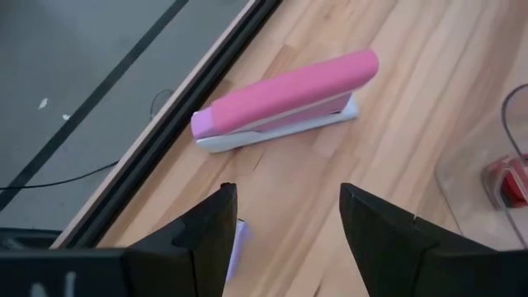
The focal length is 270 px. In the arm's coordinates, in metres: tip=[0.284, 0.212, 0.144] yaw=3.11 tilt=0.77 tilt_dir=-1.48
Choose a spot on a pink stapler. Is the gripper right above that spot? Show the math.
Pink stapler: pixel (295, 102)
Spot straight below the gripper: (297, 236)
Gap right in the image ≈ 0.005 m
Gap up in the image ≈ 0.102 m
Image right, in the arm's axes = (cos(yaw), sin(yaw)) = (cos(3.11), sin(3.11)) = (-1.000, 0.032)
Image up, in the arm's axes = (-sin(yaw), cos(yaw)) = (-0.032, -1.000)
Move = gap right · image right + gap up · image up = 0.005 · (-1.000, 0.032) + 0.102 · (-0.032, -1.000) = (-0.008, -0.102) m
Goal = tip + move = (0.284, 0.212) + (-0.008, -0.102) = (0.276, 0.110) m
Length of the move = √((-0.008)² + (-0.102)²) = 0.102 m
Lined up (within 0.02 m)? 0.102 ≥ 0.02, so no
